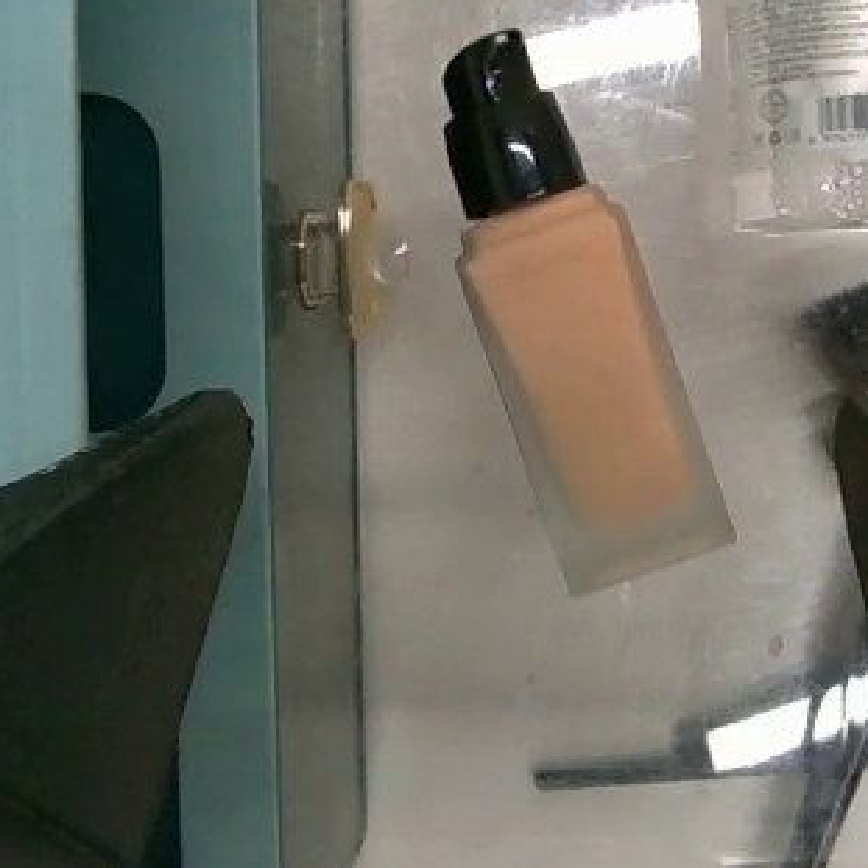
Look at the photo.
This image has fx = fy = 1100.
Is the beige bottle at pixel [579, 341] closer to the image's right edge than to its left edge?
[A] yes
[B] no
[A] yes

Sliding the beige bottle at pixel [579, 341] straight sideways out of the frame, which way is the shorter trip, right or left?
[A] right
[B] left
[A] right

